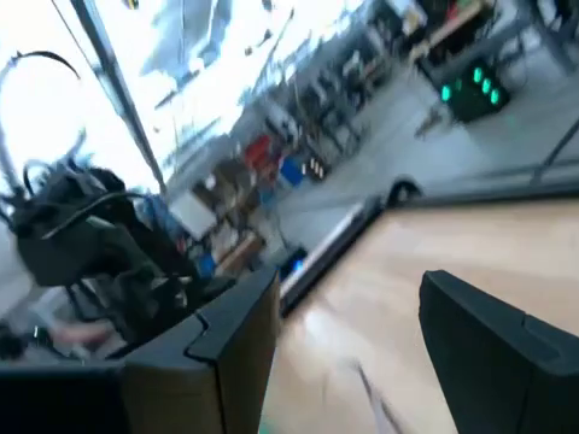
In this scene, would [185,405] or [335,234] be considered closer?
[185,405]

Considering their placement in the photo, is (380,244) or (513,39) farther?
(513,39)

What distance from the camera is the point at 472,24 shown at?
3.209 m

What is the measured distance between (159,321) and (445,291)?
359mm

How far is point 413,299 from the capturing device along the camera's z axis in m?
0.480

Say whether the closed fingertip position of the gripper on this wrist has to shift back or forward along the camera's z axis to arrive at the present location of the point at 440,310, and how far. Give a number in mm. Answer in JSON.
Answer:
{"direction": "back", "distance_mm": 20}

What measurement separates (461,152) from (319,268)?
2789 millimetres

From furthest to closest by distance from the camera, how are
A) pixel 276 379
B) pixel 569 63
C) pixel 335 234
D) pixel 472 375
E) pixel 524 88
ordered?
pixel 524 88
pixel 569 63
pixel 335 234
pixel 276 379
pixel 472 375

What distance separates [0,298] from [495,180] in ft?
8.211

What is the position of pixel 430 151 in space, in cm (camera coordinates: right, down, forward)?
(141.3, -65.9, 384.2)

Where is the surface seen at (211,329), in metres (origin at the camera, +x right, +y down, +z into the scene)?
(-0.013, 0.020, 0.069)

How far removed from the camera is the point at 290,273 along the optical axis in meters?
2.613

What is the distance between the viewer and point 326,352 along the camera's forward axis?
545mm

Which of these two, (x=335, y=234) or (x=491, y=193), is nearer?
(x=491, y=193)

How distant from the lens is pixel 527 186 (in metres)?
0.462

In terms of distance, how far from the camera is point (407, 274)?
1.777 ft

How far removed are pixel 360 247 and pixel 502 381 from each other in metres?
0.710

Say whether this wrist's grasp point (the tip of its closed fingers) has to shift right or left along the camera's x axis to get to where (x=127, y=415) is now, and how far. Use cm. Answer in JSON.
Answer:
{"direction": "left", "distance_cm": 3.3}

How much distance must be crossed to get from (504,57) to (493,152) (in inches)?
42.49

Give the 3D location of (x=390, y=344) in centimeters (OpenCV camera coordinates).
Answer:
(11.7, 14.7, 44.6)

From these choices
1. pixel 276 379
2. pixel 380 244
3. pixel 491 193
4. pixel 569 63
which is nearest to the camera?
pixel 491 193

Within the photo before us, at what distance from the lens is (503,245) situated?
0.422m

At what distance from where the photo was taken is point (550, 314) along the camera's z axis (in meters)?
0.308

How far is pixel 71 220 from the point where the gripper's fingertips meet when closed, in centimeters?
31.0

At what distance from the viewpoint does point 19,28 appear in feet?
8.023

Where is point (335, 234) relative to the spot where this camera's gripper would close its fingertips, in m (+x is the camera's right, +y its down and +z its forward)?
(0.088, 0.021, 0.768)

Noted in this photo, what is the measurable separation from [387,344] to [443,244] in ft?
0.544
